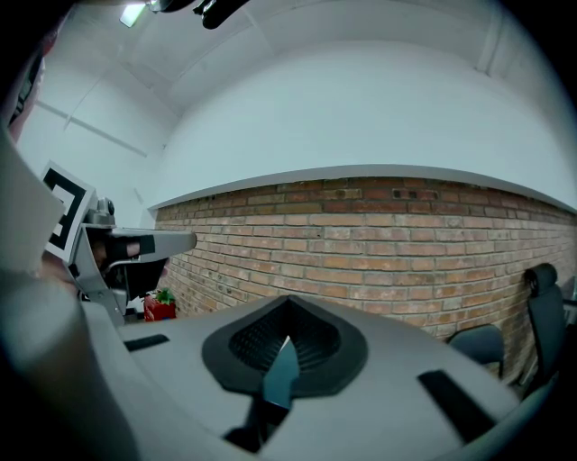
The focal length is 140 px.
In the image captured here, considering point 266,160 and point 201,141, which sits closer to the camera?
point 266,160

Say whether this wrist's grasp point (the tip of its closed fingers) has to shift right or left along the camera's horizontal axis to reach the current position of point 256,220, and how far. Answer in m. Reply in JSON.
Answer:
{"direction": "left", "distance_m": 0.164}

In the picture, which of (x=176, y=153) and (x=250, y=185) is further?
(x=176, y=153)

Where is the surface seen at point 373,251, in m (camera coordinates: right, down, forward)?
(0.326, 0.088, 0.475)

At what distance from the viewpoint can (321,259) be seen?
544 millimetres

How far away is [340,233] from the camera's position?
534 mm

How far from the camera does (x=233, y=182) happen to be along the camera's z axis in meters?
0.622

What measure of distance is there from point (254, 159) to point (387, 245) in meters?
0.677

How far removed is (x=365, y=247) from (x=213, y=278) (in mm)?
839

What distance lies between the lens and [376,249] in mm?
472

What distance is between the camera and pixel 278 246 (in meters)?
0.623

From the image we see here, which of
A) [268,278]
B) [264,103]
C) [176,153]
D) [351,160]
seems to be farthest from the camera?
[176,153]

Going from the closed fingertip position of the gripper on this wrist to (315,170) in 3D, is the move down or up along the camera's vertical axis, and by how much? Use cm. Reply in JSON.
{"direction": "up", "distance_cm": 27.5}

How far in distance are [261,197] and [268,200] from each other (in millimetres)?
51

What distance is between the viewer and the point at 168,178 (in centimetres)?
100.0

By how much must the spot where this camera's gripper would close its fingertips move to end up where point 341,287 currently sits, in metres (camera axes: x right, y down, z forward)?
(0.212, 0.180, 0.389)

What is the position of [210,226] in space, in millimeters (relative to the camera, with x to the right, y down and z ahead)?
(-521, -17, 825)

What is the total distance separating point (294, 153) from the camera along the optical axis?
1.683ft

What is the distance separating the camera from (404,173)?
40.3 cm

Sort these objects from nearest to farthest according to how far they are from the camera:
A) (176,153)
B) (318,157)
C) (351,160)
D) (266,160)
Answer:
(351,160)
(318,157)
(266,160)
(176,153)

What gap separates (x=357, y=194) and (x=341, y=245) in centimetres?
22.8

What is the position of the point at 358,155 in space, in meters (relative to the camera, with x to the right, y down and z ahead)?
(0.245, -0.263, 0.420)

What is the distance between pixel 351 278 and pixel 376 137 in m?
0.553

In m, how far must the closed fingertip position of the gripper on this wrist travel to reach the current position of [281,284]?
0.518

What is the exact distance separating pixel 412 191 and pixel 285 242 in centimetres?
60.1

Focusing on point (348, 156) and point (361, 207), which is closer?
point (348, 156)

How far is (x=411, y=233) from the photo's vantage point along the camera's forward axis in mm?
428
